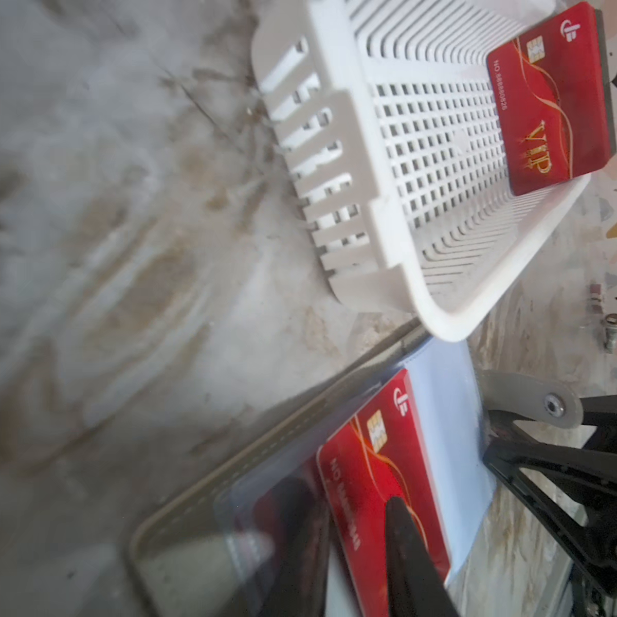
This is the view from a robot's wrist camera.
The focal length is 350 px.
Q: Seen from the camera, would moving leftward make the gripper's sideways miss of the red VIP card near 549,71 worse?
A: yes
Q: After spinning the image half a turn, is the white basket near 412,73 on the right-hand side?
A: no
